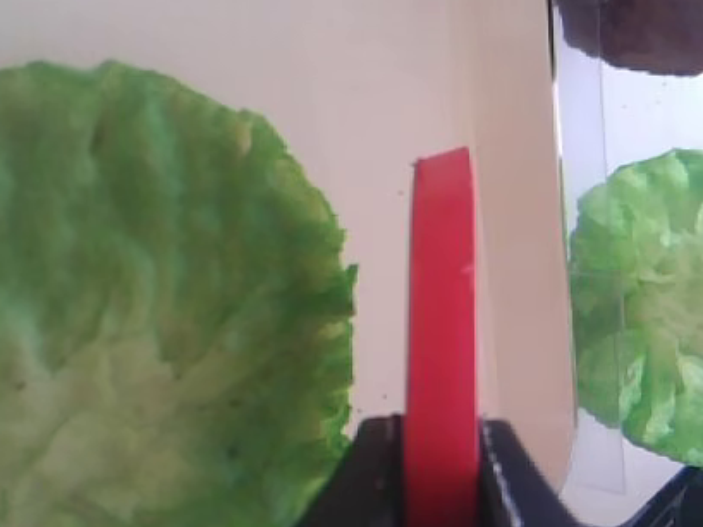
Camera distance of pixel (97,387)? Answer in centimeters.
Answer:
Depth: 15.3 centimeters.
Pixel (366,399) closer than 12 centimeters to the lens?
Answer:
No.
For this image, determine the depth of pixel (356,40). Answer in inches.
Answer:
Around 8.4 inches.
